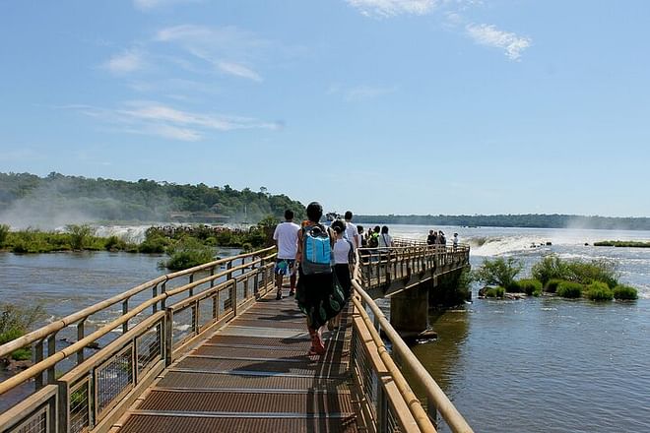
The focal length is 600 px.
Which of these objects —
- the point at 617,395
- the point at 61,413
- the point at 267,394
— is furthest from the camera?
the point at 617,395

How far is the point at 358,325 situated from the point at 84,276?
40461 mm

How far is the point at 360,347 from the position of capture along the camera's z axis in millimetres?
6258

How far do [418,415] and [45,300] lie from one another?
30836mm

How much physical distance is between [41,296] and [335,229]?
1018 inches

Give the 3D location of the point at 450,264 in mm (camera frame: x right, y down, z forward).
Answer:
(7130, 2712, 34156)

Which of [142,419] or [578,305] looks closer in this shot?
[142,419]

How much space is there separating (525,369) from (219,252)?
174ft

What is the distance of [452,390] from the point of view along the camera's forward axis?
18.8 metres

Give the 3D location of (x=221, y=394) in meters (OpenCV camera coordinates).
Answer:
(-1.10, 1.88, 6.36)

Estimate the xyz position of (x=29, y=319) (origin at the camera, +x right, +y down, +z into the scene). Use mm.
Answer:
(-10861, 3777, 22078)

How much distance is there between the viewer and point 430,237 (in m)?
34.6

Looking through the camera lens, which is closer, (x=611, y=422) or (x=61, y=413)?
(x=61, y=413)

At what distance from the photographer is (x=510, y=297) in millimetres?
40188

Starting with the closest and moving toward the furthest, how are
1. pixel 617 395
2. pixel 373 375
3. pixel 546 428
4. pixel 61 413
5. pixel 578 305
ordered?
pixel 61 413 → pixel 373 375 → pixel 546 428 → pixel 617 395 → pixel 578 305

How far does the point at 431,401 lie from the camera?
2.95 m

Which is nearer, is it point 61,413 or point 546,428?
point 61,413

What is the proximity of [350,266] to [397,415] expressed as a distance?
7.60 meters

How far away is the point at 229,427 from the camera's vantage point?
5363 millimetres

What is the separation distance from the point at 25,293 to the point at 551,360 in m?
26.4

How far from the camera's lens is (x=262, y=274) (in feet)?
51.0

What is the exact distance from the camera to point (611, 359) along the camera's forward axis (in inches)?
904

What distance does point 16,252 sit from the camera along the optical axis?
66.2 m
